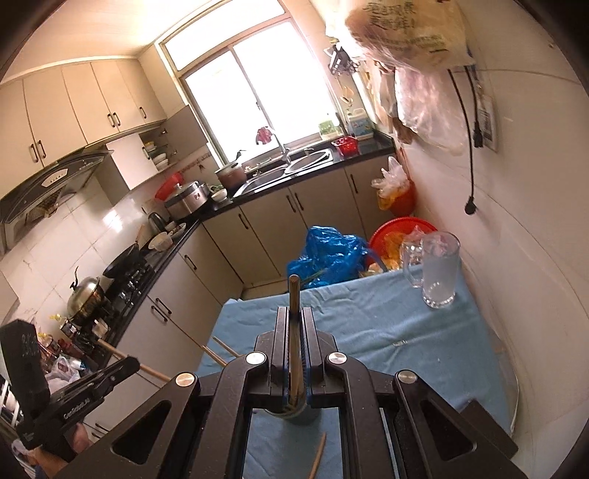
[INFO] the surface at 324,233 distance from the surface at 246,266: 3.4 ft
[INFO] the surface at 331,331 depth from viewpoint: 1.6 ft
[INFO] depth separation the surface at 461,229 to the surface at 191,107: 3.2 ft
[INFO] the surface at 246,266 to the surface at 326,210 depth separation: 1.3 ft
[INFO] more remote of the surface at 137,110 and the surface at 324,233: the surface at 137,110
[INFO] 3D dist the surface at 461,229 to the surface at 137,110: 7.2 ft
